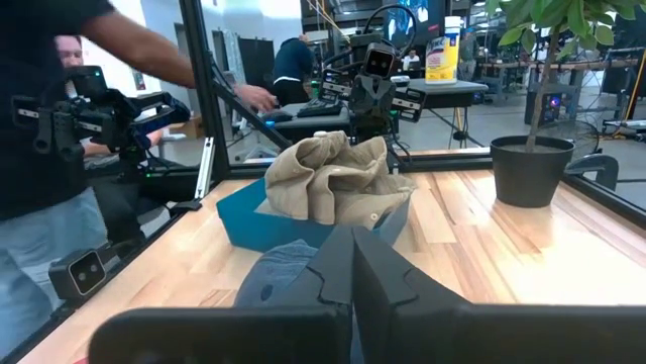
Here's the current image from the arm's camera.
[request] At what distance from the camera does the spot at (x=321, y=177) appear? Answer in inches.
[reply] 15.2 inches.
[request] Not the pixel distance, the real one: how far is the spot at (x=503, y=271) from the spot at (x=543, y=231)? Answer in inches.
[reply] 5.3 inches.
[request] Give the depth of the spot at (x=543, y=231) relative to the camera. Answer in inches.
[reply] 18.5 inches.
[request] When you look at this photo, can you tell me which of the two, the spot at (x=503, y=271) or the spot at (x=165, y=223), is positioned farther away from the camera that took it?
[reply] The spot at (x=165, y=223).
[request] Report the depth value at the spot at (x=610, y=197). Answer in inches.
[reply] 20.6 inches.
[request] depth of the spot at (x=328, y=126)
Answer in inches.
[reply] 43.5 inches.
